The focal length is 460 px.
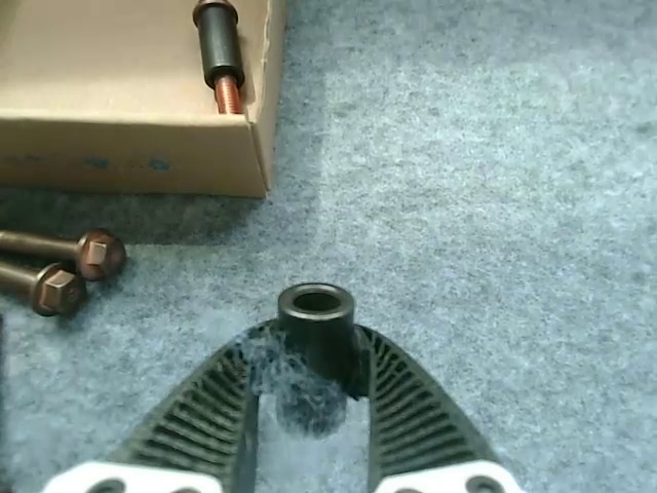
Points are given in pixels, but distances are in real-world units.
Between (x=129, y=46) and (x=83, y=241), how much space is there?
0.361ft

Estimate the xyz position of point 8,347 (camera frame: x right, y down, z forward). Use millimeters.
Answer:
(-125, 38, 175)

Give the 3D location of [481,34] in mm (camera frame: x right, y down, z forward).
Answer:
(72, -109, 237)

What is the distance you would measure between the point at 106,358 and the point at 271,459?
72 millimetres

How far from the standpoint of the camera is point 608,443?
0.555 feet

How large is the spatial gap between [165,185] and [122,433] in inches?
3.76

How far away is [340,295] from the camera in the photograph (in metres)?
0.11

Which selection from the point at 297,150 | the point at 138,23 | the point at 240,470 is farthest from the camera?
the point at 138,23

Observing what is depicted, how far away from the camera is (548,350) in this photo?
0.18m

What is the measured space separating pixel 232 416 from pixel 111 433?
0.10 meters

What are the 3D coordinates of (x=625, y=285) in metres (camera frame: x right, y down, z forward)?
(0.117, 0.016, 0.191)

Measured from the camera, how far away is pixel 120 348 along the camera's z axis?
0.18 meters

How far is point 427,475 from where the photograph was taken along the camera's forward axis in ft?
0.25

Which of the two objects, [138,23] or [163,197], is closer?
[163,197]

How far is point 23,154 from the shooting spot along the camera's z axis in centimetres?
17.1

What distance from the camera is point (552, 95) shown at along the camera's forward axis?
8.87 inches

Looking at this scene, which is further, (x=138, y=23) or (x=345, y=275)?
(x=138, y=23)

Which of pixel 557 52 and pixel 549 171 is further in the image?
pixel 557 52

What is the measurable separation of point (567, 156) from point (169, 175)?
0.571ft

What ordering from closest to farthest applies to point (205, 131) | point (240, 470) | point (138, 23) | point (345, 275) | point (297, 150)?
point (240, 470) < point (205, 131) < point (345, 275) < point (297, 150) < point (138, 23)

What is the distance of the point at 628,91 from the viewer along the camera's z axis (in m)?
0.23

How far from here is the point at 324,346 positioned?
105mm

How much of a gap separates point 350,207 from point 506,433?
106 millimetres
